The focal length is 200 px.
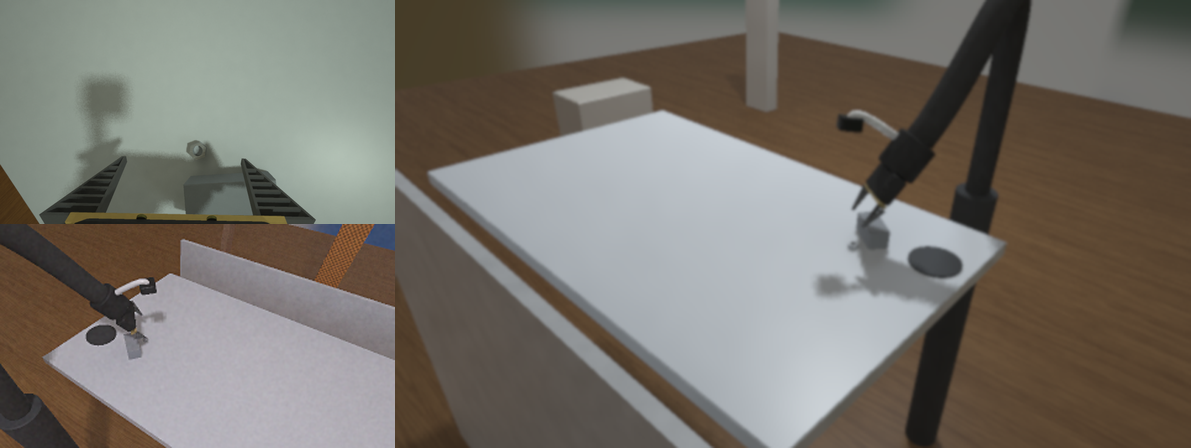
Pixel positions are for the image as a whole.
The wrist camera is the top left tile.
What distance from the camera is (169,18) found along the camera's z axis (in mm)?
227

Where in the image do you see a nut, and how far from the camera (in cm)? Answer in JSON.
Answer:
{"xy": [194, 155], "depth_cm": 20.1}

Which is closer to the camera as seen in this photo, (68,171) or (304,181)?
(304,181)

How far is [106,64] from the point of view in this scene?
235 millimetres

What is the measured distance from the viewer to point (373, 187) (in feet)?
0.591

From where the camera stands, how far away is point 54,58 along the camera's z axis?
0.247 metres

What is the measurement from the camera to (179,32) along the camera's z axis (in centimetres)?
22.4

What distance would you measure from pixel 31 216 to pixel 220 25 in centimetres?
143.1

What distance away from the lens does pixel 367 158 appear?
0.601ft

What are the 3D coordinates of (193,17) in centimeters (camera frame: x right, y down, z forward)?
(-0.4, -10.7, 22.3)

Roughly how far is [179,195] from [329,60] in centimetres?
20.4

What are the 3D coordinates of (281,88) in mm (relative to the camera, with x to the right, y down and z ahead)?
(86, -24, 201)

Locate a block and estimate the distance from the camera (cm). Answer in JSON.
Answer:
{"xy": [218, 194], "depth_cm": 16.7}

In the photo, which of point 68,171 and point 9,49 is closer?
point 68,171

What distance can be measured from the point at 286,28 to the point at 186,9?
111mm

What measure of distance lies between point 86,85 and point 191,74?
0.127 m

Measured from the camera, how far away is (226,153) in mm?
204

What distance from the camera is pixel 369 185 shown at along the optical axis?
0.181 meters
